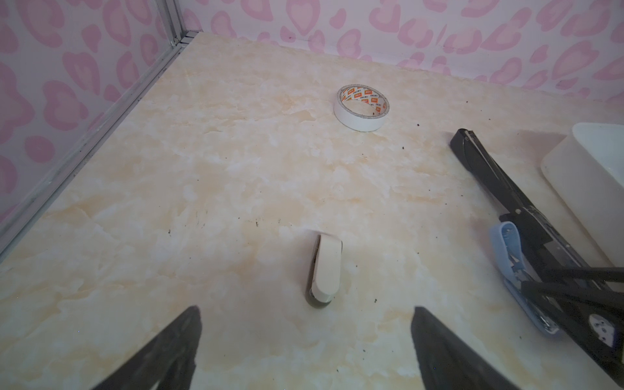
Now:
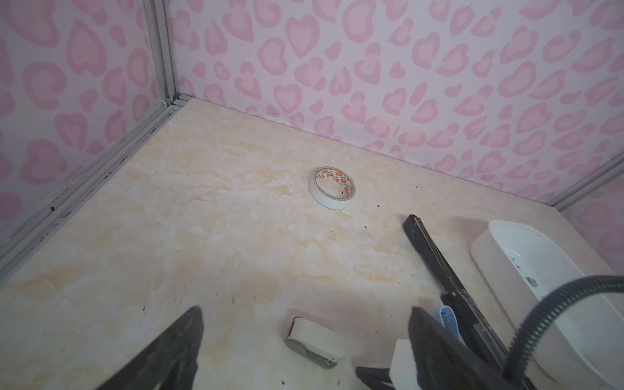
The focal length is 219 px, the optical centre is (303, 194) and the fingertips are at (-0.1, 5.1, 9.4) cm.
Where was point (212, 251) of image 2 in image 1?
[232, 179]
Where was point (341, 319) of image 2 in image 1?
[376, 241]
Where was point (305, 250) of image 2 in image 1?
[333, 174]
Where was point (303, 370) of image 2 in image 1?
[336, 287]
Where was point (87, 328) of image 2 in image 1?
[120, 249]
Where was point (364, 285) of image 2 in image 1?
[403, 207]
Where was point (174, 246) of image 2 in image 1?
[193, 175]
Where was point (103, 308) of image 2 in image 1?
[132, 232]
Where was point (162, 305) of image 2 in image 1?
[187, 228]
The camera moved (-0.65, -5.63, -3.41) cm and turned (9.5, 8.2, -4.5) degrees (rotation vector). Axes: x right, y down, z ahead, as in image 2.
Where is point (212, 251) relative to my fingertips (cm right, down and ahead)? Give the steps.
Same point in image 1: (232, 179)
Lens distortion: small, but non-square pixels can throw off triangulation
Estimated depth ≈ 30.6 cm
Right of the camera ≈ -12.8 cm
Down from the camera ≈ 7.5 cm
Offset = (right, down, depth) - fingertips = (-12.8, 7.5, 30.6) - (-0.1, 5.1, 9.4) = (-12.7, 2.4, 21.2) cm
Would closing now pinch that exact spot? no
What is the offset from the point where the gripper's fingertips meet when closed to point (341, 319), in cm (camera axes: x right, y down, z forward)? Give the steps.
Same point in image 1: (376, 241)
Lens distortion: small, but non-square pixels can throw off triangulation
Estimated depth ≈ 29.3 cm
Right of the camera ≈ 5.0 cm
Down from the camera ≈ 15.7 cm
Offset = (right, down, depth) - fingertips = (5.0, 15.7, 29.3) - (-0.1, 5.1, 9.4) = (5.1, 10.6, 19.9) cm
Would closing now pinch that exact spot? no
